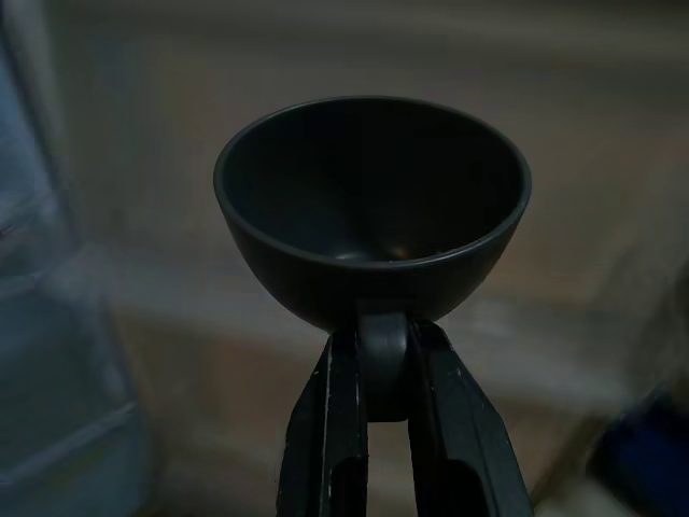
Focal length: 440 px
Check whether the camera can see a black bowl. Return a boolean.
true
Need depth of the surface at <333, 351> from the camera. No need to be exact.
9 cm
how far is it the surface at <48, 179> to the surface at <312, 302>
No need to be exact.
40 cm
